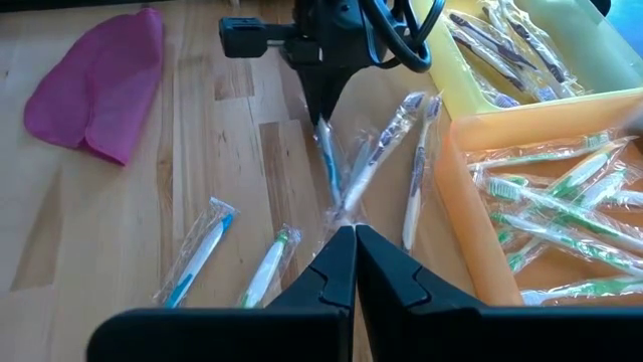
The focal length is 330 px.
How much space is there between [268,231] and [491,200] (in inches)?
7.94

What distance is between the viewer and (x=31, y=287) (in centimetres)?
25.9

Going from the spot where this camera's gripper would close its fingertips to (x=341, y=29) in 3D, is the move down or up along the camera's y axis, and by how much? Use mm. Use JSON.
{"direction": "up", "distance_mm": 122}

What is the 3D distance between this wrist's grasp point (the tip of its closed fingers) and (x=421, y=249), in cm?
20.2

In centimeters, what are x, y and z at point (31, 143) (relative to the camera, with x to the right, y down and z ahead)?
(-29.4, -3.7, 31.9)

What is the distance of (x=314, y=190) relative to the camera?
31.4 centimetres

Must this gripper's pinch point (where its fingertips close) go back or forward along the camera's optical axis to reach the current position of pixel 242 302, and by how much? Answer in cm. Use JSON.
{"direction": "forward", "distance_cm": 15.2}

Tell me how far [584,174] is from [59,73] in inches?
22.03

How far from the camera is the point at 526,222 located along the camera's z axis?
0.934ft

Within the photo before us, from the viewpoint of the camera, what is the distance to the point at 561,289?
10.48 inches

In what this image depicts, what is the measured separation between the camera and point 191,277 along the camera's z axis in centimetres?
26.7

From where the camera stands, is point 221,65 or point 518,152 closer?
point 518,152

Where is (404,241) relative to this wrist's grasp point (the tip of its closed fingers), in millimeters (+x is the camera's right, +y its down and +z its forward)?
(58, 37, 185)

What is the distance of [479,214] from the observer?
24.6 cm

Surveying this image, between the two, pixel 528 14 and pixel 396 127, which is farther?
pixel 528 14

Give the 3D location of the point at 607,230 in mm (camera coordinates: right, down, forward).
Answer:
(248, 45, 287)

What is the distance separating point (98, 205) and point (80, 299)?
3.20 inches

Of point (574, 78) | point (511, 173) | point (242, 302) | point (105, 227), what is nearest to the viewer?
point (242, 302)

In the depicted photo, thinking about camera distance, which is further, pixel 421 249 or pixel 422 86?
pixel 422 86

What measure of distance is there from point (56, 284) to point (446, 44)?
0.427 m

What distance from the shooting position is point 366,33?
0.225 m

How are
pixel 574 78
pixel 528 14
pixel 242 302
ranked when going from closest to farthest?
1. pixel 242 302
2. pixel 574 78
3. pixel 528 14

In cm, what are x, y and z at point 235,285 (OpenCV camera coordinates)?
(-7.7, 8.7, 27.0)

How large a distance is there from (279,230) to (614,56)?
1.334 ft

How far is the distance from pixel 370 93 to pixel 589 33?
0.273 meters

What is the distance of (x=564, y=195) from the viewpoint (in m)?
0.304

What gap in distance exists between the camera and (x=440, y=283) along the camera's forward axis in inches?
2.62
